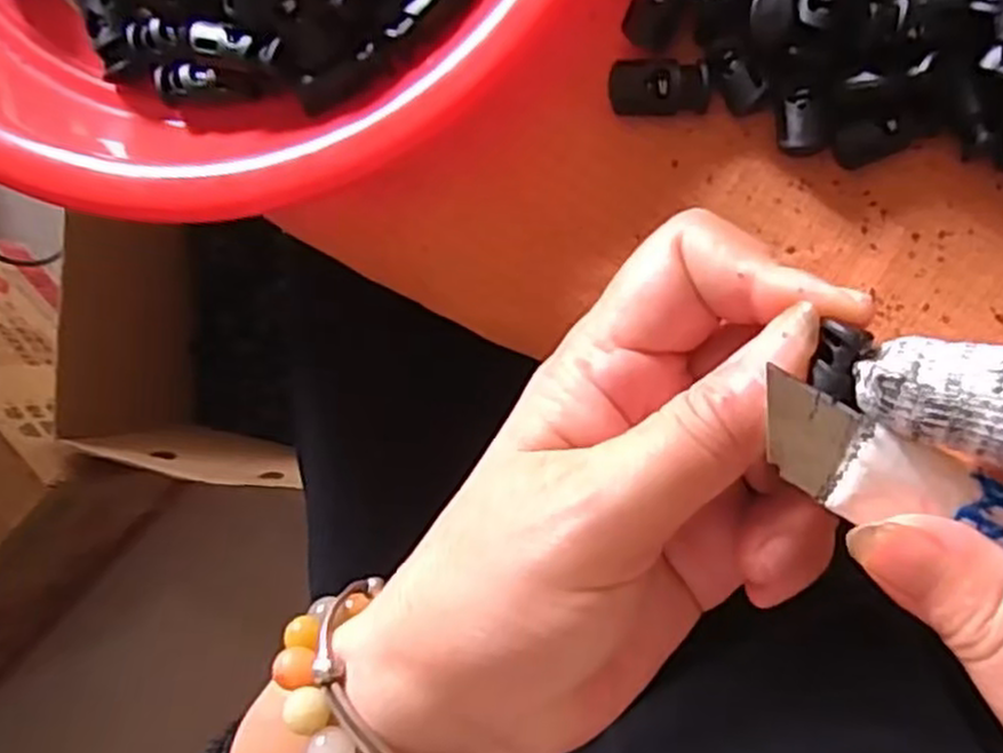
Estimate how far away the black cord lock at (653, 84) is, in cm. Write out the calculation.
Edge pixels: (607, 90), (711, 90)
Real span ≈ 2.8 cm
Span in pixels = 711 - 607 = 104 px
Focal length ≈ 830 px
Depth = focal length · real span / span in pixels = 830 · 2.8 / 104 = 22.3 cm
